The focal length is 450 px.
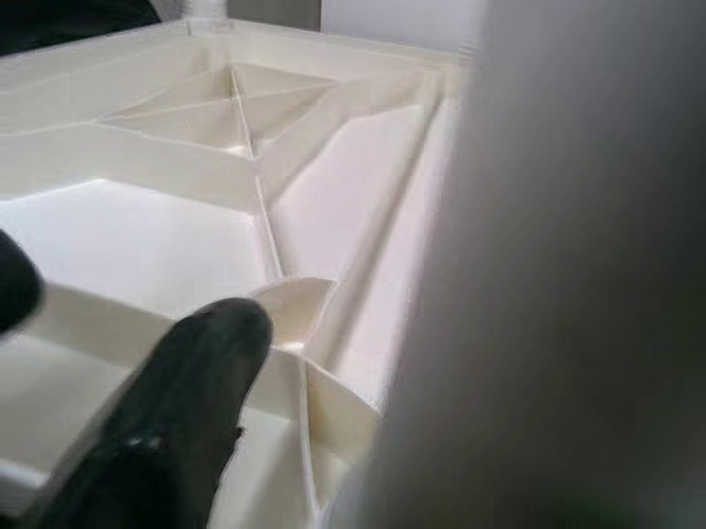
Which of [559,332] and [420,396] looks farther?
[420,396]

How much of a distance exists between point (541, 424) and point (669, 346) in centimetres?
1.7

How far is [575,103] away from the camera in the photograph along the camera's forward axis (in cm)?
8.6

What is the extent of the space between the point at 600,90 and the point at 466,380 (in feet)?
0.184

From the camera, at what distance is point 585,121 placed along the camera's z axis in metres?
0.078

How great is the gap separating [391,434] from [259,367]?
0.027 metres

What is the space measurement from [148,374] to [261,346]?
0.074 ft

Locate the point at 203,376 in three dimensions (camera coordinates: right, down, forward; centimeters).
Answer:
(-2.3, 1.8, 6.9)

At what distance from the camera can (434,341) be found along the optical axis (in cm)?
9.0

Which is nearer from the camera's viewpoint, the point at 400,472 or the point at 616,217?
the point at 616,217

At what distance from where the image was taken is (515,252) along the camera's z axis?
6.1 cm

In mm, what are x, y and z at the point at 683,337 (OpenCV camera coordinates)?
(35, 8, 46)

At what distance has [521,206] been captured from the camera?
0.067 meters

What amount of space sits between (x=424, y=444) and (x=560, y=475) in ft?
0.061

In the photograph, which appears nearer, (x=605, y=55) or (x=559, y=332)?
(x=559, y=332)

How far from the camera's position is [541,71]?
0.375ft

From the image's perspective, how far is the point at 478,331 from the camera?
2.65 inches

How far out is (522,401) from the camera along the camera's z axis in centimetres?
5.3

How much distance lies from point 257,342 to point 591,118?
0.237 feet

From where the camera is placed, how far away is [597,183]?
2.64 inches

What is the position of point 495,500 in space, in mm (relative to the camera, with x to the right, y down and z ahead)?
(20, 34, 61)
